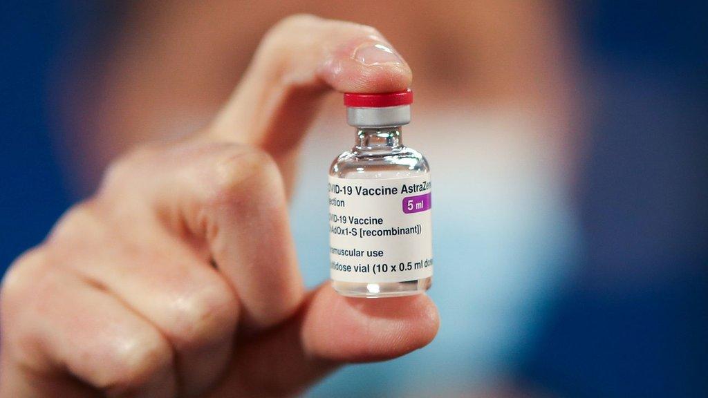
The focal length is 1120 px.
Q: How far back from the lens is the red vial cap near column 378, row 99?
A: Seen from the camera, the red vial cap near column 378, row 99 lies at a depth of 0.215 meters.
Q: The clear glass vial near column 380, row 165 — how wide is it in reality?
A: A gripper closing on the clear glass vial near column 380, row 165 needs an opening of about 0.020 meters.
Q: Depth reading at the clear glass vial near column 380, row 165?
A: In camera coordinates, the clear glass vial near column 380, row 165 has a depth of 0.223 meters.
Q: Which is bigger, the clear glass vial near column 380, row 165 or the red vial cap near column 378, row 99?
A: Looking at the red vial cap near column 378, row 99 and the clear glass vial near column 380, row 165, the one that is larger in reality is the clear glass vial.
